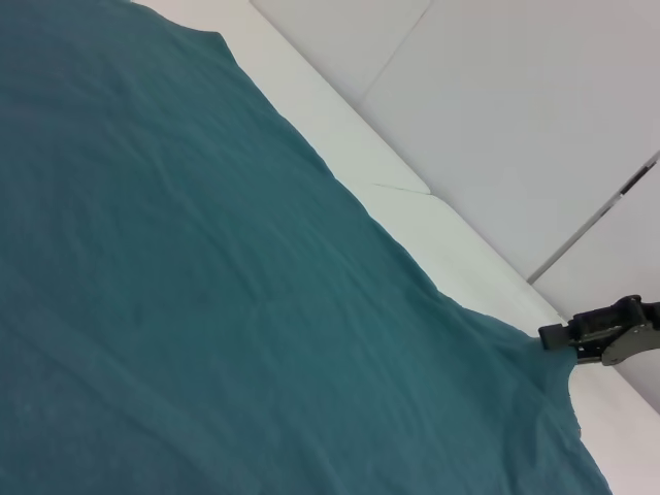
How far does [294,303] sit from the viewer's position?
412 mm

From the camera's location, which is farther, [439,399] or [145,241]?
[439,399]

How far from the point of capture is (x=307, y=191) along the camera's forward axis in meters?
0.578

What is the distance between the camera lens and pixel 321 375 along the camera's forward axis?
37.0cm

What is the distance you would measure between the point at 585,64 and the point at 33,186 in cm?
68.8

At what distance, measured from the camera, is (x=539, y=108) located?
0.821m

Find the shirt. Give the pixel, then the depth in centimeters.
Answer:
(207, 290), 36.3 centimeters

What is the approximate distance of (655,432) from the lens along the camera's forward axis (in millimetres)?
690

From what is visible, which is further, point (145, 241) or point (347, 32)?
point (347, 32)

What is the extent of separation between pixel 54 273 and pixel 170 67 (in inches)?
13.85

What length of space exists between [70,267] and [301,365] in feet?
0.452

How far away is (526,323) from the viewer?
0.707 m

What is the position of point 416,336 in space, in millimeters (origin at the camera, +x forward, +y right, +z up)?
(485, 72, -66)

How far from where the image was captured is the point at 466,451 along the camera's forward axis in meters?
0.407

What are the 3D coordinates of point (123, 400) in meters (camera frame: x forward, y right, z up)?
(0.264, -0.083, -0.062)

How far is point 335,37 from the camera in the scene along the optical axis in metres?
0.989

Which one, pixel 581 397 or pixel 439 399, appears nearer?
pixel 439 399

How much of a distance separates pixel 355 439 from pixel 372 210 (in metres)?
0.360
